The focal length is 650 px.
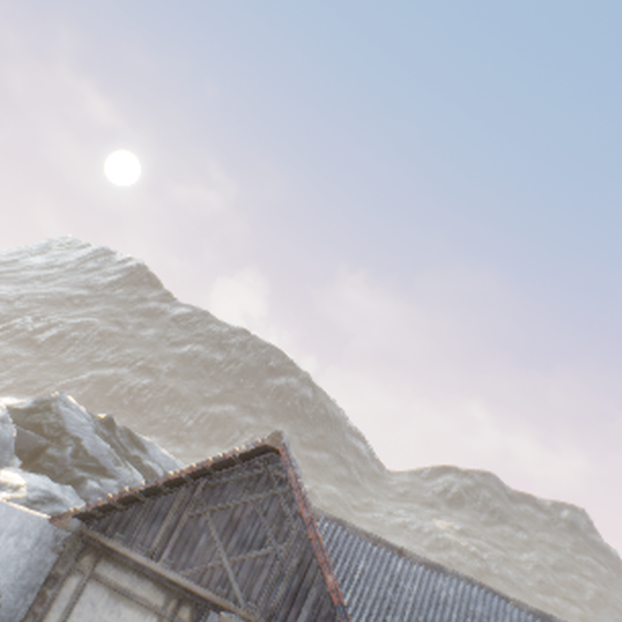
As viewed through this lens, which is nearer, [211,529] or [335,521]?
[211,529]

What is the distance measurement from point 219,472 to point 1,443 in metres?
15.0

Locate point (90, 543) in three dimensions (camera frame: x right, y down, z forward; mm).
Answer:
(-4113, 4364, 11981)

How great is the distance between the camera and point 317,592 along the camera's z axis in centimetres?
1113

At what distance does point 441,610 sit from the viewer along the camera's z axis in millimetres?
16573

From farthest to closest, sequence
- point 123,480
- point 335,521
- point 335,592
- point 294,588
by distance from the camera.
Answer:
point 123,480 > point 335,521 > point 294,588 > point 335,592

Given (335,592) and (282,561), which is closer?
(335,592)

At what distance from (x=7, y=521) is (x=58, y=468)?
739 inches

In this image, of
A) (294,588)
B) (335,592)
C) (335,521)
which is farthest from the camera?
(335,521)

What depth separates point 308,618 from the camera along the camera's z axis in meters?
11.0

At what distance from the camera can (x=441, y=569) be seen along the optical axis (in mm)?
17728

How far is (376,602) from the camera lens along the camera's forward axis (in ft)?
54.0

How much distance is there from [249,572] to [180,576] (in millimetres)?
1226

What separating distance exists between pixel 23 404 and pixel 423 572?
22.3 m

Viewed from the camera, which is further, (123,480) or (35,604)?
(123,480)

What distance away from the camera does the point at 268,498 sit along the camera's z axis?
11.9 metres

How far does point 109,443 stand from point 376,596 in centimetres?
1902

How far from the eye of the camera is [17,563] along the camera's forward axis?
447 inches

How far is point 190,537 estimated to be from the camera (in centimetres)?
1171

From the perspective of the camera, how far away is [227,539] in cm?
1165

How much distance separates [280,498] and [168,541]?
7.10 feet

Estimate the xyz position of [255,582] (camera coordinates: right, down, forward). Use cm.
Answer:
(-98, 477, 1130)

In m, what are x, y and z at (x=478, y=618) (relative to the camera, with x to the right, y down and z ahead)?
(4.22, 7.88, 16.58)
